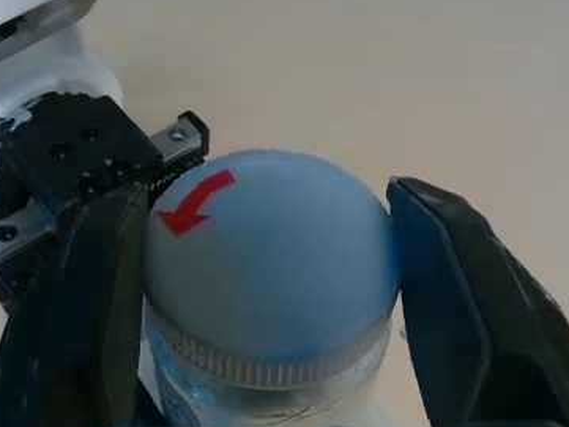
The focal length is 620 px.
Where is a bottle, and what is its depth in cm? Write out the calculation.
Position in the image: (271, 262)
Edge pixels: (148, 304), (393, 304)
Apparent size = 393 − 148 = 245 px
Actual size ≈ 4.4 cm
Depth = focal length × actual size / apparent size = 620 × 4.4 / 245 = 11.1 cm
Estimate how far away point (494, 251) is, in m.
0.096
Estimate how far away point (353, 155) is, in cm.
40.1
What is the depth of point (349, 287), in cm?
11.0
